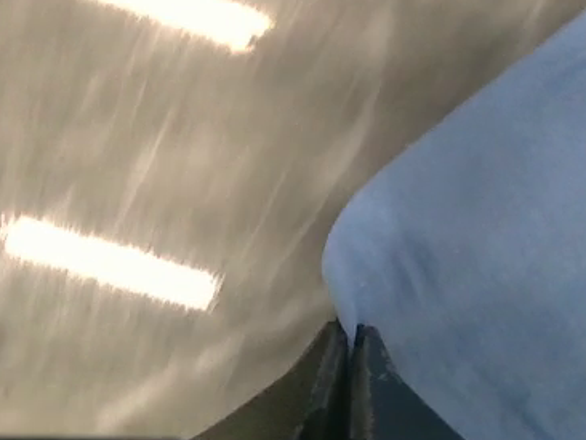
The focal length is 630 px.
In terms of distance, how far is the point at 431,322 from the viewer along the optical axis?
0.481ft

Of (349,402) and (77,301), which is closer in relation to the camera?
(349,402)

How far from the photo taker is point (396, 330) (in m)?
0.15

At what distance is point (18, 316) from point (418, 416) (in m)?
0.10

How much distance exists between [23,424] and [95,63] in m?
0.09

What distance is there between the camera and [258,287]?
5.88 inches

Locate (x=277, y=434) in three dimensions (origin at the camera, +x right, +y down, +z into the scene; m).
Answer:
(-0.002, 0.028, 0.082)

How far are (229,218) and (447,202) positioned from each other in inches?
1.96

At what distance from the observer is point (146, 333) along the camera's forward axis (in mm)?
153

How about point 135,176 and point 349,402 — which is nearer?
point 349,402

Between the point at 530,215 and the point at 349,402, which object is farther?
the point at 530,215

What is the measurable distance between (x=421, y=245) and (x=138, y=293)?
0.07 metres

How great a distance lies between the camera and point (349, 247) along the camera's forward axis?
145mm

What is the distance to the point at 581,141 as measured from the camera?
0.14 metres

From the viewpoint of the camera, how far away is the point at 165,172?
0.14 m

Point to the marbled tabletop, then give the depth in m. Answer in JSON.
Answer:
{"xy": [109, 116], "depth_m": 0.142}

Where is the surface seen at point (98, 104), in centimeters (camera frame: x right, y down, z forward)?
(-4.1, -2.4, 14.2)

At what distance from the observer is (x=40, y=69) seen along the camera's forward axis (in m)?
0.14
